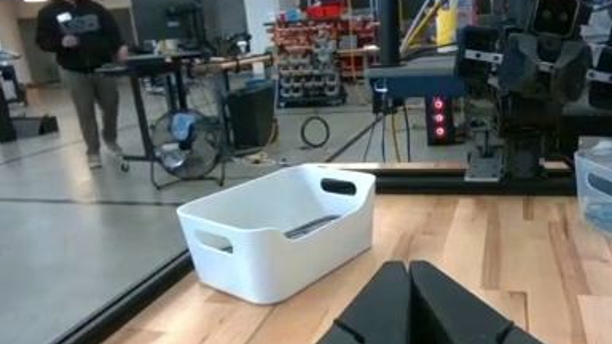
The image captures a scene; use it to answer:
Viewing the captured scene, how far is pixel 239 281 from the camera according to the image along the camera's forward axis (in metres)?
0.408

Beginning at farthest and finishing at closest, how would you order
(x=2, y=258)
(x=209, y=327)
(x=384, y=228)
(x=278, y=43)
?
(x=278, y=43)
(x=2, y=258)
(x=384, y=228)
(x=209, y=327)

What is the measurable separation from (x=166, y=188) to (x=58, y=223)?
0.535m

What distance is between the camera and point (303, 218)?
51.7cm

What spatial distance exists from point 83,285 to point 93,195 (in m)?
1.002

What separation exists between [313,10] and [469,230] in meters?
3.697

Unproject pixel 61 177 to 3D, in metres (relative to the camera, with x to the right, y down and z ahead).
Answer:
(-1.476, 0.038, 3.304)

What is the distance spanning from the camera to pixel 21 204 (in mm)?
2963

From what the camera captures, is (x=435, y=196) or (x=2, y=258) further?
(x=2, y=258)

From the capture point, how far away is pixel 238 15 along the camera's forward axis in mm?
4131

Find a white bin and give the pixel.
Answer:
(278, 225)

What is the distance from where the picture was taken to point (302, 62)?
4.028 metres

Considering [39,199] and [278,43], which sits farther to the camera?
[278,43]

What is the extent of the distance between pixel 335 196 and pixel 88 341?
250 millimetres

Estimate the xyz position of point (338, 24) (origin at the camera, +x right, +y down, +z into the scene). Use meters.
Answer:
(0.257, -1.112, 3.940)

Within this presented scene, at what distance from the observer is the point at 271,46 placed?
407.6 cm

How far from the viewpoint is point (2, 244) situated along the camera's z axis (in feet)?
8.220

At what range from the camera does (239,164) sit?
313.3cm
